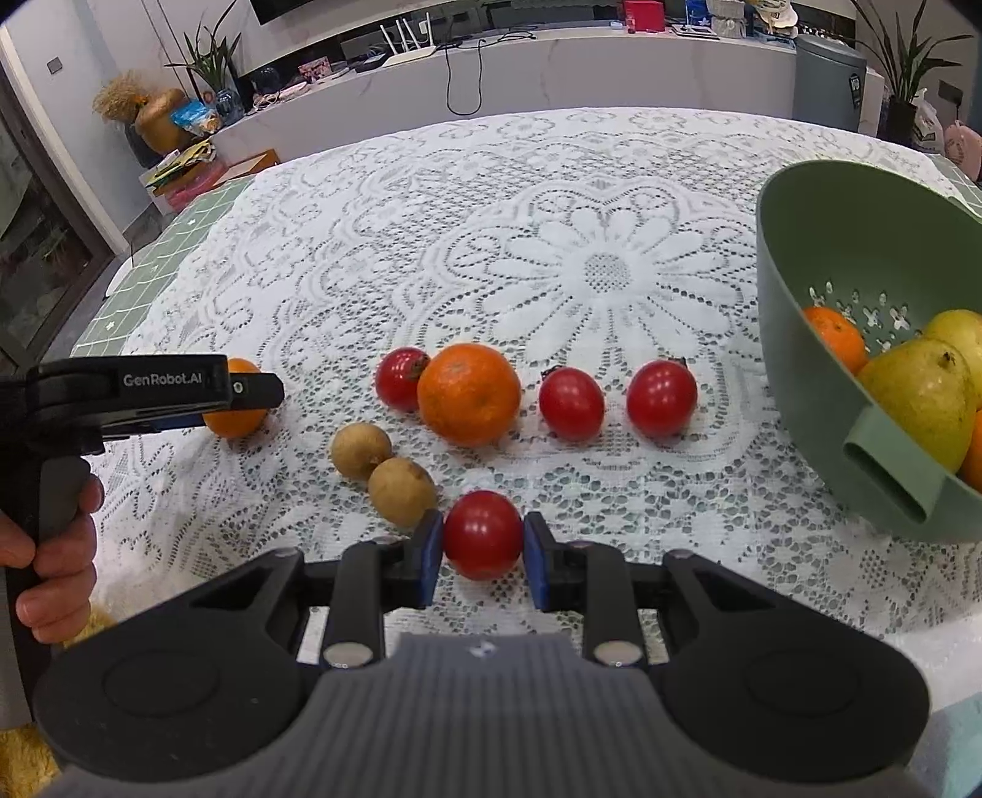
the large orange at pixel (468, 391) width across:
4.3 centimeters
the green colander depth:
18.2 centimeters
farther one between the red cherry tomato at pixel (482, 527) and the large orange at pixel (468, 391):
The large orange
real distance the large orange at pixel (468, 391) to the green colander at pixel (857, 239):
23.6 centimeters
